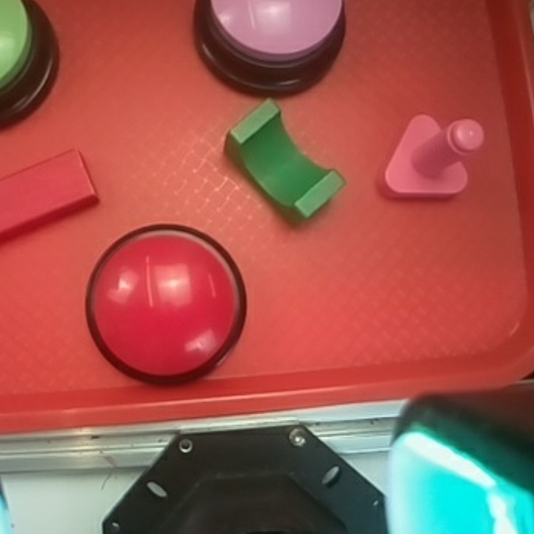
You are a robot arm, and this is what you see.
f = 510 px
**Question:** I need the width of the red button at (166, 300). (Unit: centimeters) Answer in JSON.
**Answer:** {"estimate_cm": 8.0}

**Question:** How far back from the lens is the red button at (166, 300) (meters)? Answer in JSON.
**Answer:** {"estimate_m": 0.250}

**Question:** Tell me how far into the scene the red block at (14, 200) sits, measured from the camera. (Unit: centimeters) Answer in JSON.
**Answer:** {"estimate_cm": 27.4}

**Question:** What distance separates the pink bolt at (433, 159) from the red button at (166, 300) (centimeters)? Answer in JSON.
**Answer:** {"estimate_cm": 16.3}

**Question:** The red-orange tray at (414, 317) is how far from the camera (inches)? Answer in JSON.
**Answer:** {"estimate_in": 11.4}

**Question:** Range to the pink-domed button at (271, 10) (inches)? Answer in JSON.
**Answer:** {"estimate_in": 10.3}

